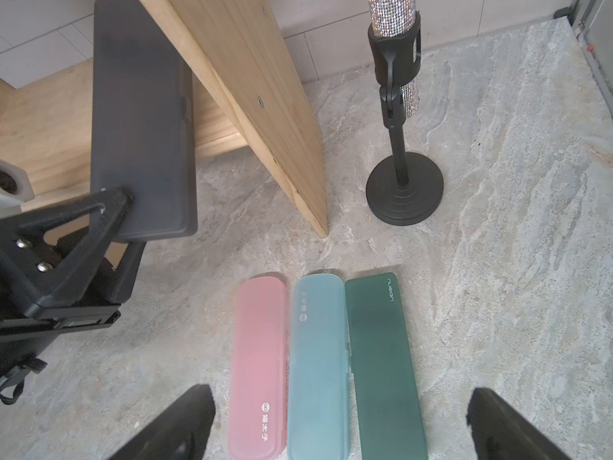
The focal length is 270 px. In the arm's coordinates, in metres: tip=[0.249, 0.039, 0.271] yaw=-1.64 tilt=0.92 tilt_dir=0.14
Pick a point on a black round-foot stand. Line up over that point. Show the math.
Black round-foot stand: at (403, 205)
Where the gripper would land: (398, 383)
Gap right in the picture ≈ 0.026 m
Gap up in the picture ≈ 0.213 m
Picture right, in the arm's axes = (cos(yaw), sin(yaw)) = (cos(-1.64), sin(-1.64)) = (-0.069, -0.998)
Picture up, in the arm's axes = (-sin(yaw), cos(yaw)) = (0.998, -0.069)
Move = gap right * picture right + gap up * picture up = 0.026 * (-0.069, -0.998) + 0.213 * (0.998, -0.069) = (0.211, -0.041) m
New position = tip + move = (0.249, 0.039) + (0.211, -0.041) = (0.460, -0.002) m
Distance to move = sqrt(0.211^2 + (-0.041)^2) = 0.215 m
Lined up to begin with (within 0.02 m)? 0.215 >= 0.02, so no
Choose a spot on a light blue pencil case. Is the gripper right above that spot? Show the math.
Light blue pencil case: at (317, 404)
Where the gripper would land: (398, 383)
Gap right in the picture ≈ -0.100 m
Gap up in the picture ≈ -0.023 m
Picture right, in the arm's axes = (cos(yaw), sin(yaw)) = (cos(-1.64), sin(-1.64)) = (-0.069, -0.998)
Picture up, in the arm's axes = (-sin(yaw), cos(yaw)) = (0.998, -0.069)
Move = gap right * picture right + gap up * picture up = -0.100 * (-0.069, -0.998) + (-0.023) * (0.998, -0.069) = (-0.016, 0.101) m
New position = tip + move = (0.249, 0.039) + (-0.016, 0.101) = (0.233, 0.140) m
Distance to move = sqrt((-0.016)^2 + 0.101^2) = 0.102 m
Lined up (within 0.02 m)? 0.102 >= 0.02, so no
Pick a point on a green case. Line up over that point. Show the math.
Green case: at (392, 438)
Where the gripper would land: (398, 383)
Gap right in the picture ≈ -0.010 m
Gap up in the picture ≈ -0.051 m
Picture right, in the arm's axes = (cos(yaw), sin(yaw)) = (cos(-1.64), sin(-1.64)) = (-0.069, -0.998)
Picture up, in the arm's axes = (-sin(yaw), cos(yaw)) = (0.998, -0.069)
Move = gap right * picture right + gap up * picture up = -0.010 * (-0.069, -0.998) + (-0.051) * (0.998, -0.069) = (-0.050, 0.013) m
New position = tip + move = (0.249, 0.039) + (-0.050, 0.013) = (0.199, 0.052) m
Distance to move = sqrt((-0.050)^2 + 0.013^2) = 0.052 m
Lined up to begin with (within 0.02 m)? 0.052 >= 0.02, so no
